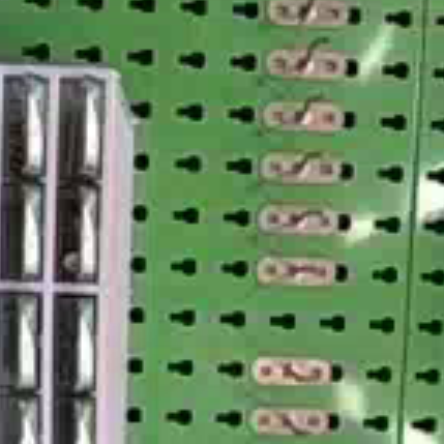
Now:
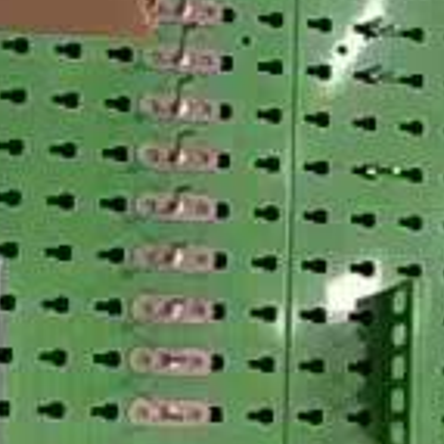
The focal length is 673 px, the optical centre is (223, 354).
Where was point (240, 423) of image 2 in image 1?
[365, 282]
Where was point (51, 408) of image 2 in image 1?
[184, 265]
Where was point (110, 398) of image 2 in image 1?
[240, 256]
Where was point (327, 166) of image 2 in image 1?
out of view
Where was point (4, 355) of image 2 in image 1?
[139, 213]
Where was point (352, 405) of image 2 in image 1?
out of view
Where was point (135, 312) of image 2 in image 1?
[264, 171]
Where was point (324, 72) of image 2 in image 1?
out of view
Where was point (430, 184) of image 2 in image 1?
out of view
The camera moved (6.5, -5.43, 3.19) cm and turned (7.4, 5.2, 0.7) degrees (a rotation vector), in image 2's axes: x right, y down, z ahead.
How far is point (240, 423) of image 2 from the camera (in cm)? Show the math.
Match in image 1: (365, 282)
Lens distortion: small
Without the rotation = (365, 282) rotated by (-7.4, -5.2, -0.7) degrees = (301, 368)
Parallax in x = 301 - 240 = 61 px
Pixels from centre = 301 - 223 = 78 px
Depth = (focal length · move right - pixels from centre · move ahead) / parallax = (673 · 6.5 - 78 · 3.19) / 61 = (4374.5 - 248.82) / 61 = 4125.68 / 61 = 67.6 cm
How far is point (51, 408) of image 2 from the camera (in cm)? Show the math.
Match in image 1: (184, 265)
Lens distortion: small
Without the rotation = (184, 265) rotated by (-7.4, -5.2, -0.7) degrees = (122, 353)
Parallax in x = 122 - 51 = 71 px
Pixels from centre = 122 - 223 = -101 px
Depth = (focal length · move right - pixels from centre · move ahead) / parallax = (673 · 6.5 - (-101) · 3.19) / 71 = (4374.5 - (-322.19)) / 71 = 4696.69 / 71 = 66.2 cm
